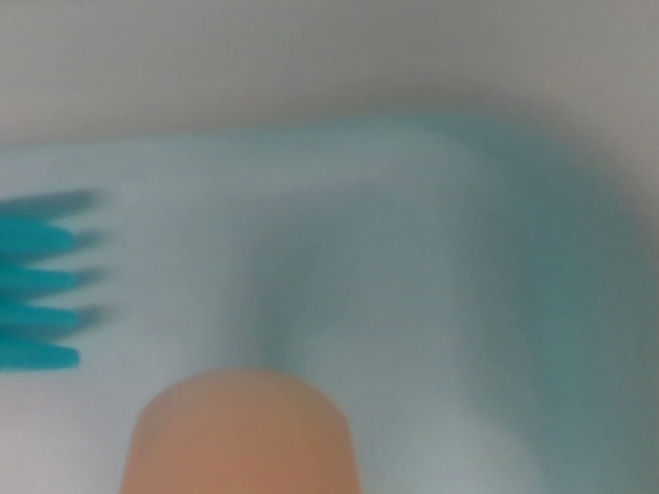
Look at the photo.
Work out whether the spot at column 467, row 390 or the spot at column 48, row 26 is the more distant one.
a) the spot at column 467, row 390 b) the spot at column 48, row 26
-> a) the spot at column 467, row 390
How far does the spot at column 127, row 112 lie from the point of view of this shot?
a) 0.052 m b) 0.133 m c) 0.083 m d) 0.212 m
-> b) 0.133 m
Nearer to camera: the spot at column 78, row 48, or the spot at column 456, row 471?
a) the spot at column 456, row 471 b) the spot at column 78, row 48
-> b) the spot at column 78, row 48
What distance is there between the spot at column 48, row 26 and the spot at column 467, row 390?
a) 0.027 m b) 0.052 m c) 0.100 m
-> c) 0.100 m
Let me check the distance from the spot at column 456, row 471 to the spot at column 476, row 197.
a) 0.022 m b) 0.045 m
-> b) 0.045 m
